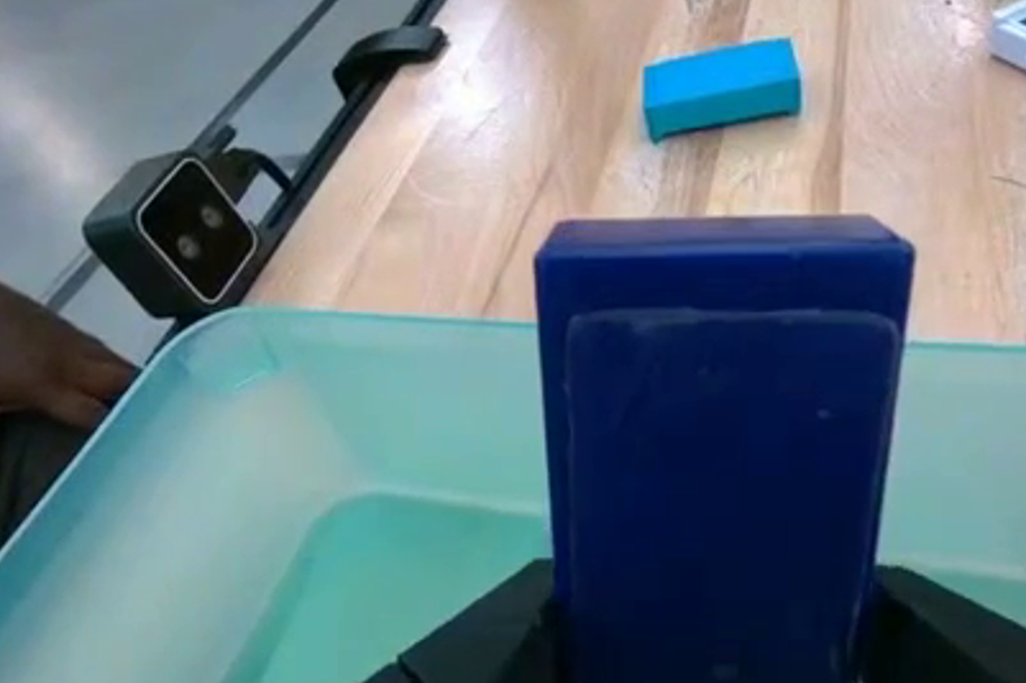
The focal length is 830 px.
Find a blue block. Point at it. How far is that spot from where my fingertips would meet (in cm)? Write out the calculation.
Where the fingertips would meet: pixel (708, 589), depth ≈ 10.9 cm
Blue block: pixel (730, 85), depth ≈ 32.1 cm
Forward = object depth − fingertip depth = 32.1 − 10.9 = 21.2 cm
Right of the fingertips ≈ 2.9 cm
Down from the fingertips ≈ -16.0 cm
Straight-line distance = √(forward² + right² + down²) = √(21.2² + 2.9² + (-16.0)²) = 26.7 cm
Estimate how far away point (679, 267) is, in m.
0.076
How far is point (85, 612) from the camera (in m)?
0.180
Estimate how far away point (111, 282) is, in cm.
194.0
